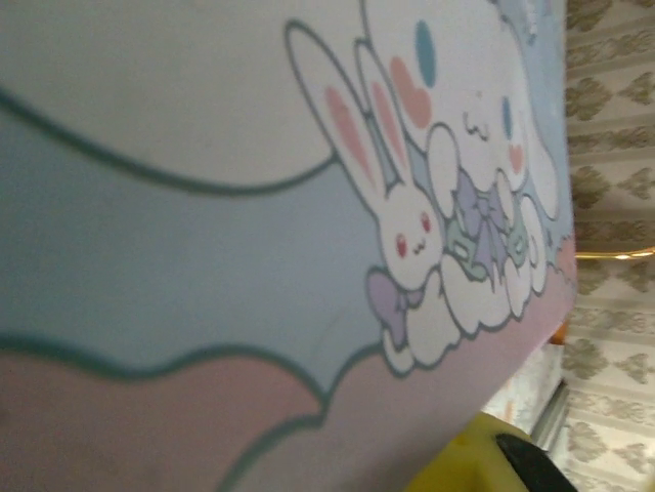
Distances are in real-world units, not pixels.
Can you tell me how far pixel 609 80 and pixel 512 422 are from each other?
1.801 ft

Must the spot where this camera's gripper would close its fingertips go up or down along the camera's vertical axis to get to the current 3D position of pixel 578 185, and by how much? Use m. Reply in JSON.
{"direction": "up", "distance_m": 0.135}

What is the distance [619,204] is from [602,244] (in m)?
0.066

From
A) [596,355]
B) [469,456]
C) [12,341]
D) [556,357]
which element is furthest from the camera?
[596,355]

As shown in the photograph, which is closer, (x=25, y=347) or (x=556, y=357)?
(x=25, y=347)

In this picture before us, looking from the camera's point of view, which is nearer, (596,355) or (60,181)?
(60,181)

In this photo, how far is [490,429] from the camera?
0.065m

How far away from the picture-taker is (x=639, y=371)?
23.76 inches

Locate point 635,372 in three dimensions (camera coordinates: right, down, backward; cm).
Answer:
(46.7, 19.3, -60.6)

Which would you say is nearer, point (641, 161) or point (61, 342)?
point (61, 342)

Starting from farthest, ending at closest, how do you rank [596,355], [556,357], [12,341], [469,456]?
1. [596,355]
2. [556,357]
3. [469,456]
4. [12,341]

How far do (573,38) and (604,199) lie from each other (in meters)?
0.267

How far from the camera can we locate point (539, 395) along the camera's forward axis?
49.7cm

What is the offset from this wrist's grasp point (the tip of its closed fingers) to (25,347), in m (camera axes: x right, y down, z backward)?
(-0.023, -0.027, 0.067)

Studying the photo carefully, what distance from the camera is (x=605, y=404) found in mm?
632

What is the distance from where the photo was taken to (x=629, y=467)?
61.6 cm

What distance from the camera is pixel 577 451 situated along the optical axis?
2.165 feet

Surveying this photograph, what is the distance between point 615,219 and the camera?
2.023 ft

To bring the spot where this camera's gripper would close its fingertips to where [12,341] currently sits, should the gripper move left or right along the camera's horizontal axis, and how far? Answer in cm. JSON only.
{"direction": "left", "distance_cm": 2.3}

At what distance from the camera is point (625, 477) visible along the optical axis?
2.035 feet

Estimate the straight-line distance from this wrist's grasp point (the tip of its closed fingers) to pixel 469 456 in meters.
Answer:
0.039

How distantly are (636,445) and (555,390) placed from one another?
0.167 m

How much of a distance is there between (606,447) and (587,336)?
0.177m

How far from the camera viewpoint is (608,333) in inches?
24.63

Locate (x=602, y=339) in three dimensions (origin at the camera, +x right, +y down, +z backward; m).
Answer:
(0.434, 0.149, -0.631)

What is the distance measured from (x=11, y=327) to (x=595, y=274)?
754 millimetres

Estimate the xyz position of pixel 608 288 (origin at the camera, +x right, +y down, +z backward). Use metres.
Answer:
(0.438, 0.066, -0.623)
